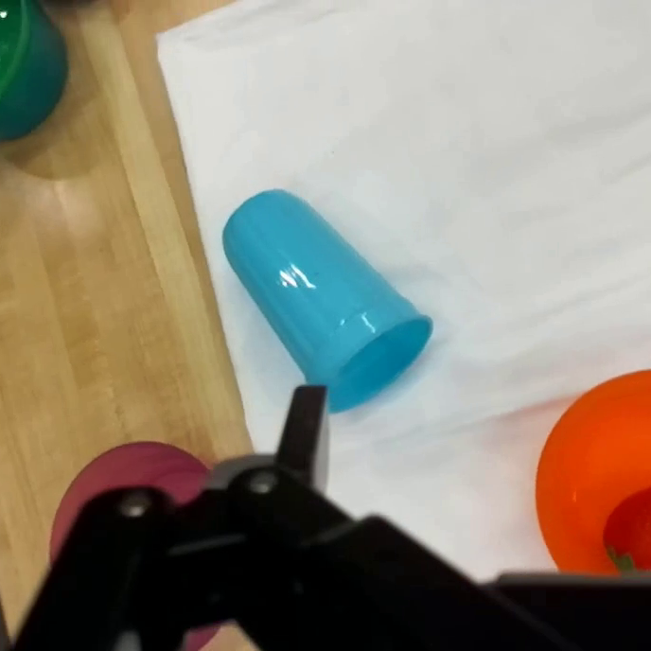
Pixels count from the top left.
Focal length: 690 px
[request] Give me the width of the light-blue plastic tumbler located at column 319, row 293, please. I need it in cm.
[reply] roughly 6.2 cm
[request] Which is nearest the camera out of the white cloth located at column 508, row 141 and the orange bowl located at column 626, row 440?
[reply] the orange bowl
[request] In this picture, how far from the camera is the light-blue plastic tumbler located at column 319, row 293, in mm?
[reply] roughly 357 mm
